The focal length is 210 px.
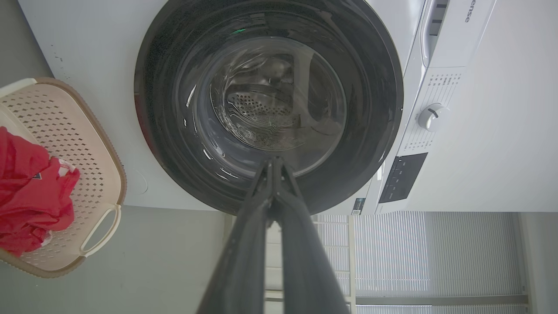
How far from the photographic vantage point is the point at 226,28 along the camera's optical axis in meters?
0.351

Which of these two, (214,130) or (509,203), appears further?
(509,203)

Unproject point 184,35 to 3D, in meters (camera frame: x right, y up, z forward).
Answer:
(-0.151, 0.189, 0.348)

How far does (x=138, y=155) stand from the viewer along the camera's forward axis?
533mm

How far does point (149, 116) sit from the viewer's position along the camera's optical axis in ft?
1.369

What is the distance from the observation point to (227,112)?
511 mm

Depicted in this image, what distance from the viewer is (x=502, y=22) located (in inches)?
14.03

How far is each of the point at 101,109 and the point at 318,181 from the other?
1.670ft

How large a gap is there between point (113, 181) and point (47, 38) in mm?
314

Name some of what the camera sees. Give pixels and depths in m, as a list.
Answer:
- door (268,105): 0.497 m

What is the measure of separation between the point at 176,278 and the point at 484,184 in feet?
4.144

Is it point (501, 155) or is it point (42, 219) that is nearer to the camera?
point (42, 219)

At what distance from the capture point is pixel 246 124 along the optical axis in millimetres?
529

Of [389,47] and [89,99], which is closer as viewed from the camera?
[389,47]

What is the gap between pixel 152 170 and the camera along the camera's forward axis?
0.559 m

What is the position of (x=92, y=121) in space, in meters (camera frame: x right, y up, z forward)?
(-0.360, 0.057, 0.411)

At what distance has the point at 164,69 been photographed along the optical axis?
377 mm

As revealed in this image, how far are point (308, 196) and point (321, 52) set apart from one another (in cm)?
30.3
